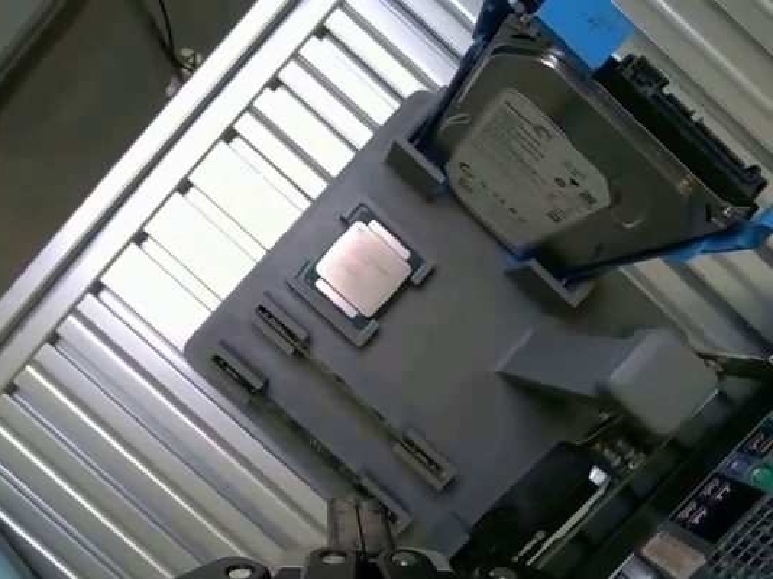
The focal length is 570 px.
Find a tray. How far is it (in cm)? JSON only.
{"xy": [498, 335], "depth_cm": 32.7}
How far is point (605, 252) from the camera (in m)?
0.247
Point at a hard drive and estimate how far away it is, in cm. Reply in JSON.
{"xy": [529, 152], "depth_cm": 22.7}
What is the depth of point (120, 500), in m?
0.344
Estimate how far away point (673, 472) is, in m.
0.323
